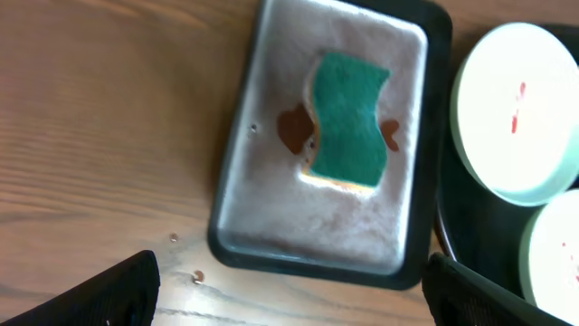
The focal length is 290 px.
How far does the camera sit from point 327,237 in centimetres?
26.5

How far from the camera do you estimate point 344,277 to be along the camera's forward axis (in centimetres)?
26.7

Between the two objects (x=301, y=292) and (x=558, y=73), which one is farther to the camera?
(x=558, y=73)

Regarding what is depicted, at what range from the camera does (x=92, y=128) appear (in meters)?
0.248

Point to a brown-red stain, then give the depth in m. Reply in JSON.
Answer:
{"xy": [291, 129], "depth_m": 0.271}

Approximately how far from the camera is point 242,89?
26.4 cm

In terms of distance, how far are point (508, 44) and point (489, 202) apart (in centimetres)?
17.0

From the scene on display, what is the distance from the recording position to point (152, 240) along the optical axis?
0.810 ft

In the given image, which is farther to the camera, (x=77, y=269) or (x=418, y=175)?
(x=418, y=175)

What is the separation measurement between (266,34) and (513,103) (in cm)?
27.5

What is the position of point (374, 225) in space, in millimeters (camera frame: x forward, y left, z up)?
(275, -77, -57)

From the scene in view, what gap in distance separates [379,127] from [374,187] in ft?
0.199

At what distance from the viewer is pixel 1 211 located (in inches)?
9.03

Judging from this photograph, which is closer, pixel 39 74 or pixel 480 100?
pixel 39 74

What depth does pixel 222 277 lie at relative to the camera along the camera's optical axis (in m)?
0.253

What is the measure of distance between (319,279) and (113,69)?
0.263m

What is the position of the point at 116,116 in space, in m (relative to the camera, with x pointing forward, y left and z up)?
(0.253, 0.152, 0.041)

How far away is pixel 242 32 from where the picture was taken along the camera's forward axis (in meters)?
0.284
